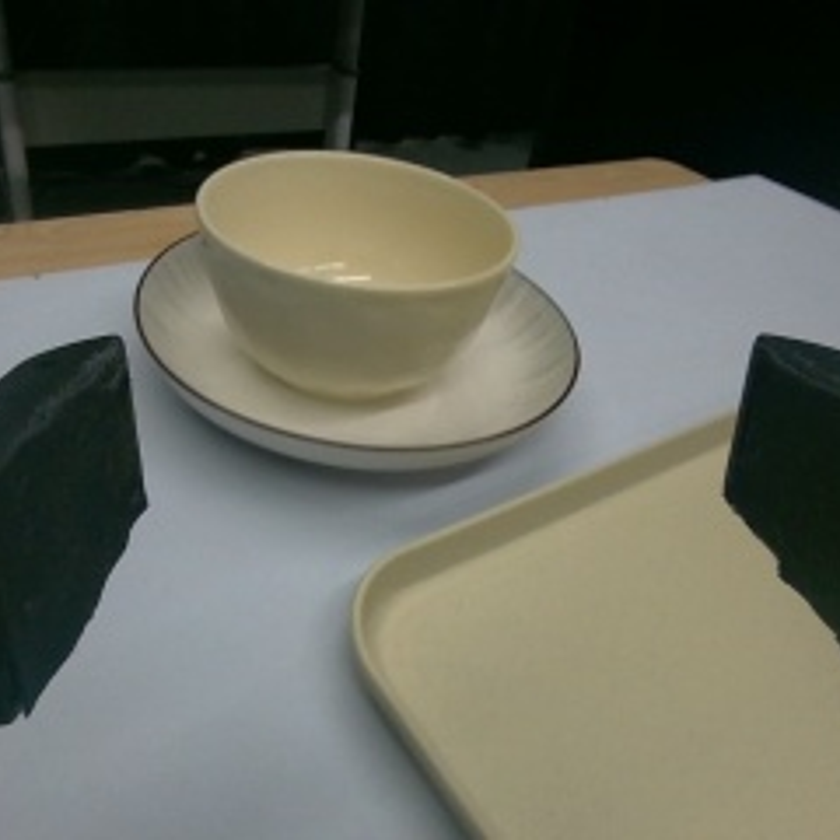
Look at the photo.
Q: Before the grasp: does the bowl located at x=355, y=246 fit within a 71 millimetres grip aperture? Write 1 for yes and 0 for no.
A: 0
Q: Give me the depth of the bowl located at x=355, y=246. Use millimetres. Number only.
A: 346
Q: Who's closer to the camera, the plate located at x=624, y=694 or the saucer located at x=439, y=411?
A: plate
